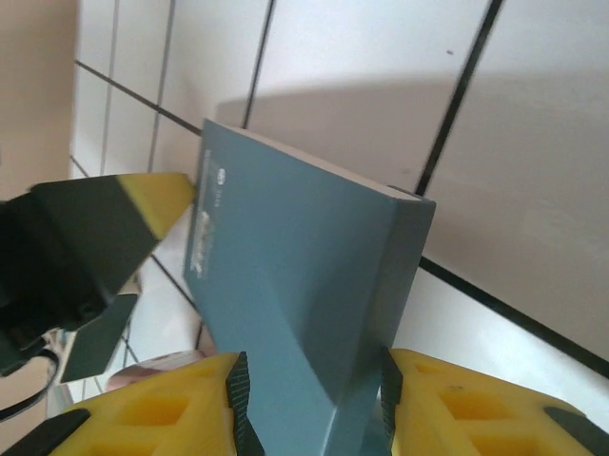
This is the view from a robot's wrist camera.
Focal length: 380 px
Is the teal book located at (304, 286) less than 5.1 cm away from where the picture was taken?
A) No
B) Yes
A)
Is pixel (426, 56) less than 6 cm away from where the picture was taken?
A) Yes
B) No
B)
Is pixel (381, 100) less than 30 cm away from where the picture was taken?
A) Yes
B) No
A)
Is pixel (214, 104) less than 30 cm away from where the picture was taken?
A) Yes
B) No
A)
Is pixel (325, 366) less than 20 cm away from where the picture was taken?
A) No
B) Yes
B)
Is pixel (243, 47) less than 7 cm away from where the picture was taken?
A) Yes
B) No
B)
